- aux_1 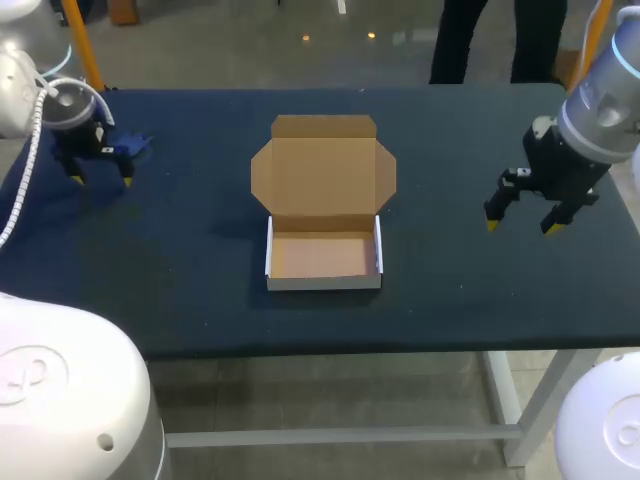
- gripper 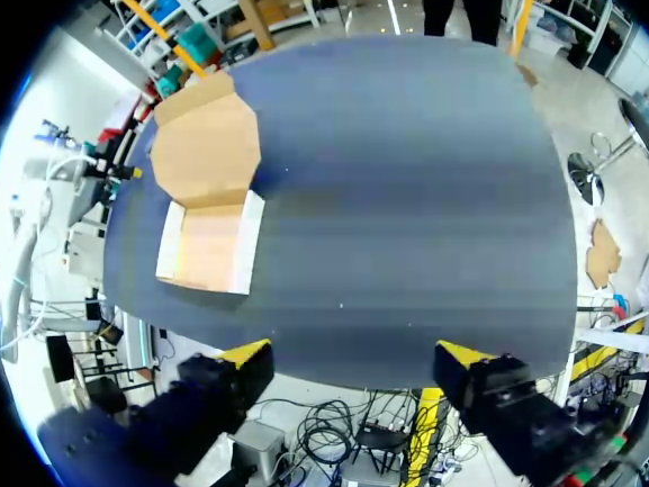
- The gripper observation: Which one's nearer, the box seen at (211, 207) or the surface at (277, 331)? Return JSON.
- {"result": "surface at (277, 331)"}
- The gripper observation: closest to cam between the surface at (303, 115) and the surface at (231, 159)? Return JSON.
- {"result": "surface at (231, 159)"}
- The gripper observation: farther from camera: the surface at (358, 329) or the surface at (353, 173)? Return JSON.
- {"result": "surface at (353, 173)"}
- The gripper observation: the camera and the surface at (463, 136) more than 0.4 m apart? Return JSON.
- {"result": false}
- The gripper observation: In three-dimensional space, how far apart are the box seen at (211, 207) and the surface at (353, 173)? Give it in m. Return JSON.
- {"result_m": 0.253}
